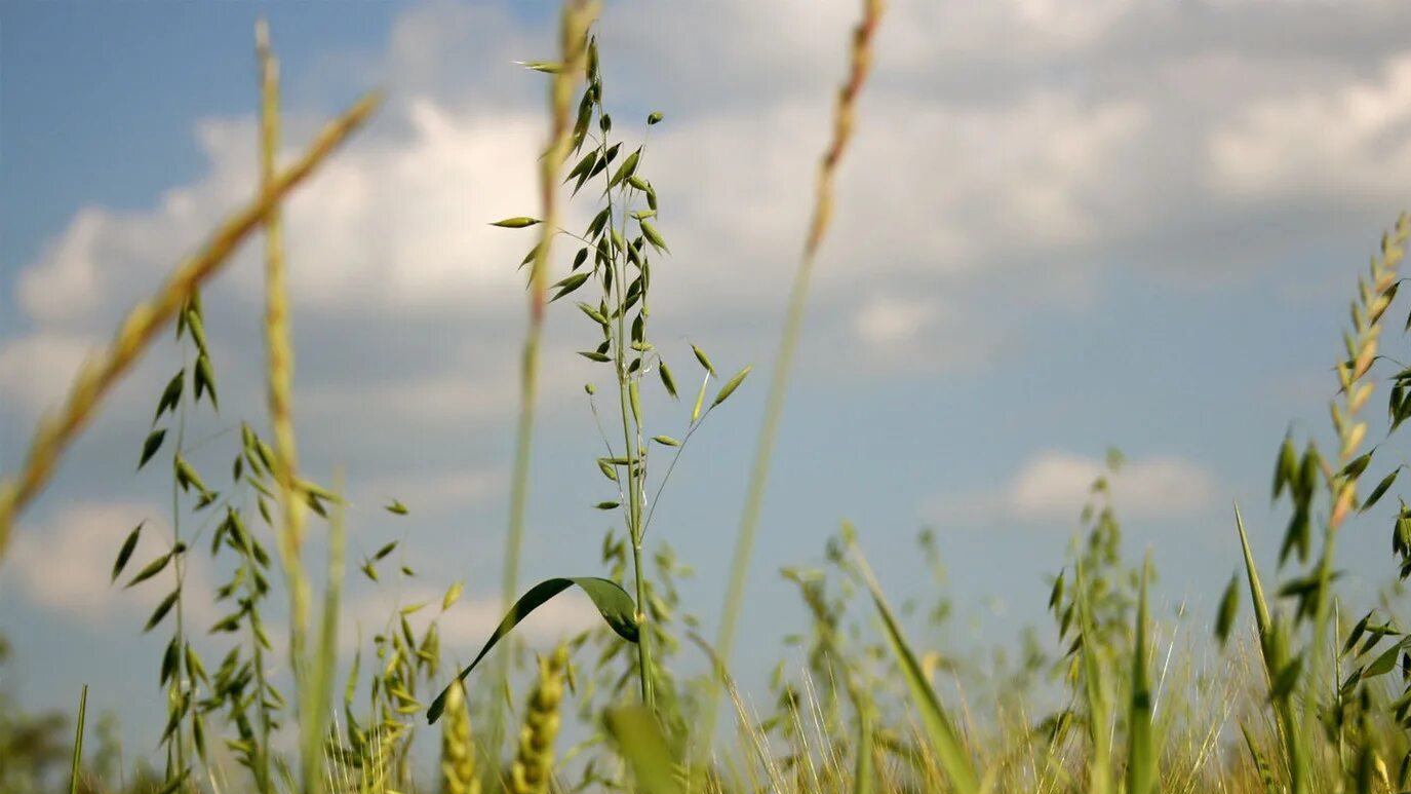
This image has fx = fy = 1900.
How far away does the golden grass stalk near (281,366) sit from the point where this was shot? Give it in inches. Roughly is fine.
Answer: 22 inches
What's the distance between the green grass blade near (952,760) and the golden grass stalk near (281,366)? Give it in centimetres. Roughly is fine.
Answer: 28 centimetres
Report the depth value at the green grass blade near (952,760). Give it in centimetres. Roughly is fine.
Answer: 69 centimetres
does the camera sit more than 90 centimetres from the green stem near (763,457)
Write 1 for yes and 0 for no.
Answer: 0
